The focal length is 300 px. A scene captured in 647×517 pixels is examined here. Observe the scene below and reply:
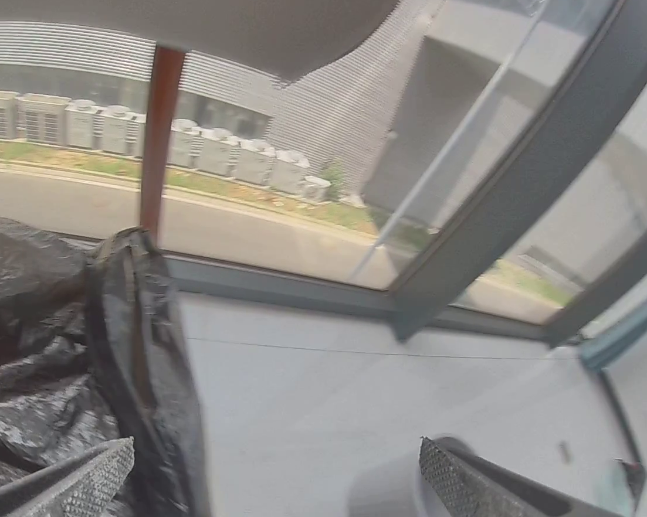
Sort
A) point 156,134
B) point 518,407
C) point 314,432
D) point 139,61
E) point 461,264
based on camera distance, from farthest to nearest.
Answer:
point 518,407 > point 461,264 > point 314,432 > point 139,61 > point 156,134

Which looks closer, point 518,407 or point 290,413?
point 290,413

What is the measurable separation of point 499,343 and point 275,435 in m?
1.24

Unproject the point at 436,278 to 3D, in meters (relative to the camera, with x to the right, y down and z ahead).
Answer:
(0.328, 0.053, 0.873)

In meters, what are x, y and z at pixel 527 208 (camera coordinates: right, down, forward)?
(0.483, -0.126, 0.670)

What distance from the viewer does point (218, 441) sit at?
510 mm

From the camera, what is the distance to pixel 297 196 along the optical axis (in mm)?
770

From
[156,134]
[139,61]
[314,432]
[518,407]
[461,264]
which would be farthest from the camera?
[518,407]

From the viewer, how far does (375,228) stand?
0.85 m

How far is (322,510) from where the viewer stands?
1.656 feet

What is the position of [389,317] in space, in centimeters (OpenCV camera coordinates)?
(22.2, 19.3, 100.1)

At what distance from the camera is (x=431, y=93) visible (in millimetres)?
624

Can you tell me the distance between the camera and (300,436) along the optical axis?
604 millimetres

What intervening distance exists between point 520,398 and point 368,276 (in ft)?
2.98

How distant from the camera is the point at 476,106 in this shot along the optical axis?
0.67 meters

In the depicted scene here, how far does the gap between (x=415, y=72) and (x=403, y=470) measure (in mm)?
771

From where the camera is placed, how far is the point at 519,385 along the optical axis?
1.21 m

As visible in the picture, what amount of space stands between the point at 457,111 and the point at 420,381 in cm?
76.4

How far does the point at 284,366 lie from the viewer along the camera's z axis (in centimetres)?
71.6

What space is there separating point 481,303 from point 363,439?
90.1cm

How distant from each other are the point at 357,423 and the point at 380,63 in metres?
0.82

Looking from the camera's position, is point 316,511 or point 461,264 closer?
point 316,511
